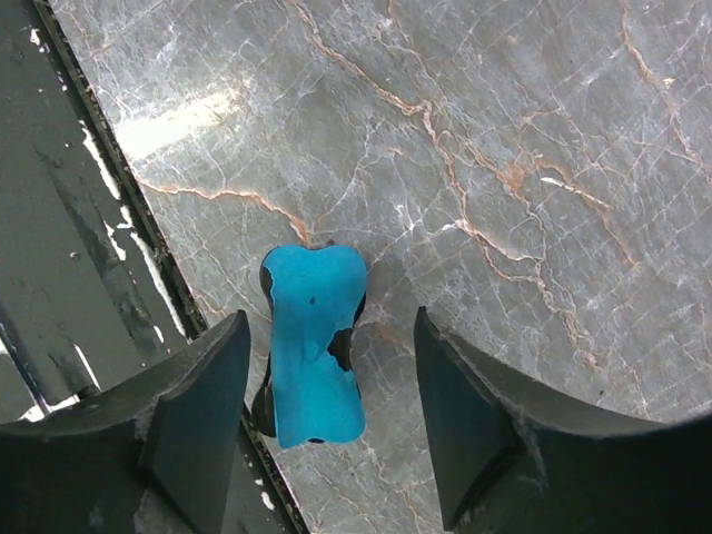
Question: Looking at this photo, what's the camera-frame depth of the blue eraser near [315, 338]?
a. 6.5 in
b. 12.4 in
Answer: a. 6.5 in

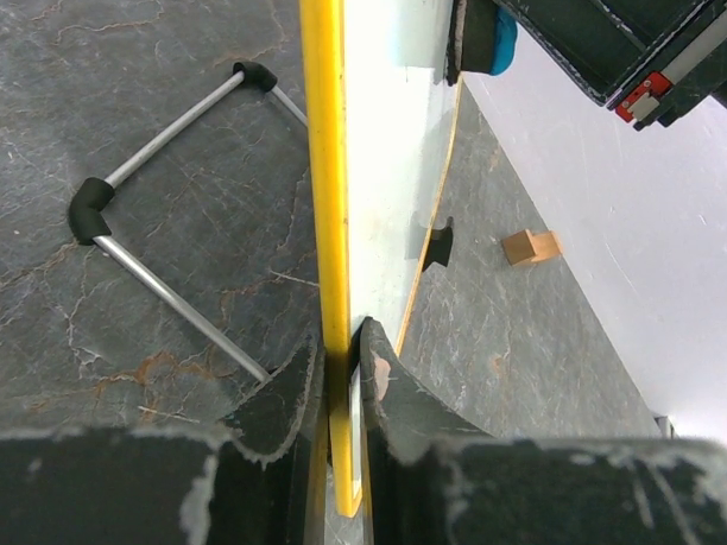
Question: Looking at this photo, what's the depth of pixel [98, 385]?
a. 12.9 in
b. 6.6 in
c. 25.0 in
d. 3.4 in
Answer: b. 6.6 in

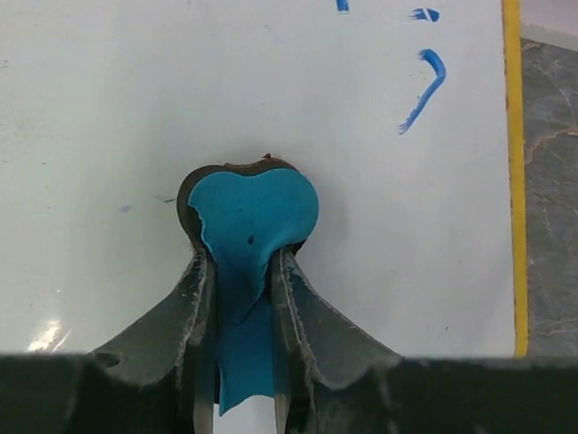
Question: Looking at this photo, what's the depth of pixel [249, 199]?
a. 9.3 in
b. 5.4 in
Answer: b. 5.4 in

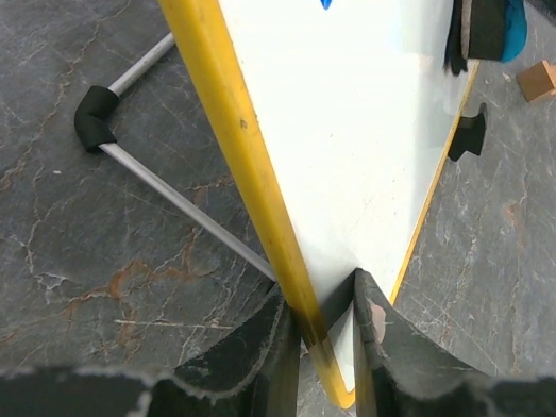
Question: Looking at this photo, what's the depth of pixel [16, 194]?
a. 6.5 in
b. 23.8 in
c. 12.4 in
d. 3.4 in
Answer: a. 6.5 in

